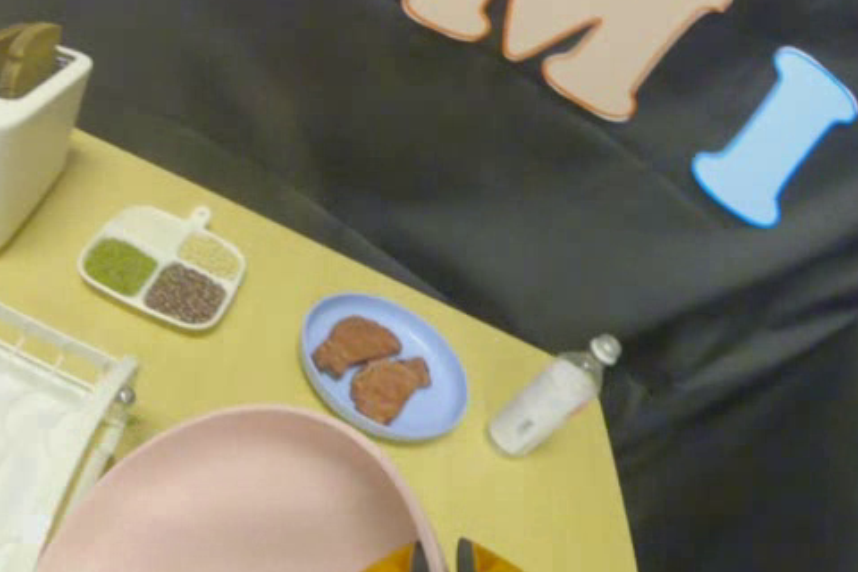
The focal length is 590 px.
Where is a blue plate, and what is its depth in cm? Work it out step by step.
Position in the image: (433, 410)
Edge pixels: (305, 322), (461, 416)
Size in pixels = √((461 − 305)² + (416 − 322)²) = 182 px
Real size ≈ 21.8 cm
Depth = focal length × real size / size in pixels = 590 × 21.8 / 182 = 70.7 cm
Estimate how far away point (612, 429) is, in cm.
106.7
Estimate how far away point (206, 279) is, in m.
0.616
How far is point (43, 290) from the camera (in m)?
0.494
